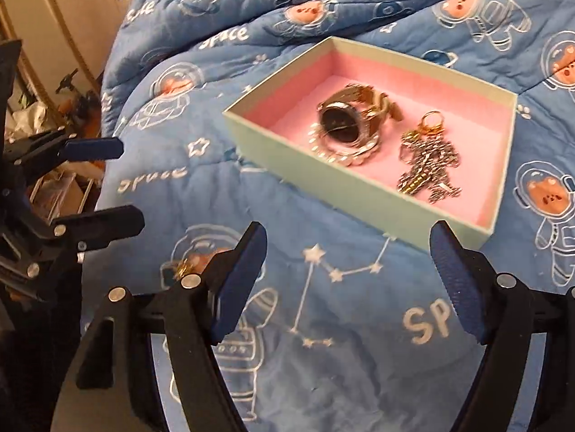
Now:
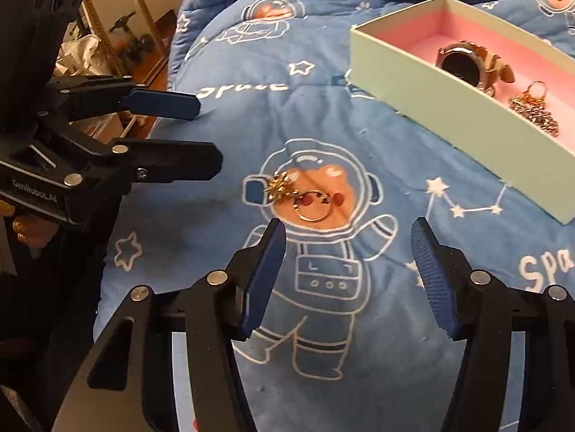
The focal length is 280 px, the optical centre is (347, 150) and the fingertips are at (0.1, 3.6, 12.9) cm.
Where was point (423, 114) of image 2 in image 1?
[301, 183]
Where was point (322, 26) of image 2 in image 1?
[218, 94]
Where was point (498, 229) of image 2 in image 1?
[379, 287]
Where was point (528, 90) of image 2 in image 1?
[422, 121]
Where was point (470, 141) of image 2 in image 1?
[346, 204]
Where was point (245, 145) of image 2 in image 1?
[156, 235]
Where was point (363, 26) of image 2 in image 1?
[235, 105]
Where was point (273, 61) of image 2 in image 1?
[175, 143]
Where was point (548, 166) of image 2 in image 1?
[421, 224]
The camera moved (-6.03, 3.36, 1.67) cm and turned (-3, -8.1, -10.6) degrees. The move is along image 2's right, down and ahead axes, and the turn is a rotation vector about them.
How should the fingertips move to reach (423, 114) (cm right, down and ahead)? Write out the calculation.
Match in image 1: (301, 183)
Lens distortion: small
Without the rotation = (301, 183) rotated by (3, 8.1, 10.6) degrees = (337, 163)
Parallax in x = 337 − 423 = -86 px
Pixels from centre = 337 − 347 = -10 px
Depth = (focal length × move right − pixels from centre × move ahead) / parallax = (280 × (-6.03) − (-10) × 1.67) / (-86) = (-1688.4 − (-16.7)) / (-86) = -1671.7 / (-86) = 19.4 cm
Right of the camera ≈ 5.5 cm
Down from the camera ≈ -2.6 cm
From the fingertips = (right, down, depth) − fingertips = (5.5, -2.6, 19.4) − (0.1, 3.6, 12.9) = (5.4, -6.2, 6.5) cm
Between the fingers? no
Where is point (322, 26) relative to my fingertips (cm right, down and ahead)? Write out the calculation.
Match in image 1: (218, 94)
Lens distortion: too large to triangulate
Depth by eye ≈ 27.7 cm
Right of the camera ≈ -2.7 cm
Down from the camera ≈ -13.2 cm
From the fingertips = (right, down, depth) − fingertips = (-2.7, -13.2, 27.7) − (0.1, 3.6, 12.9) = (-2.8, -16.8, 14.8) cm
Between the fingers? no
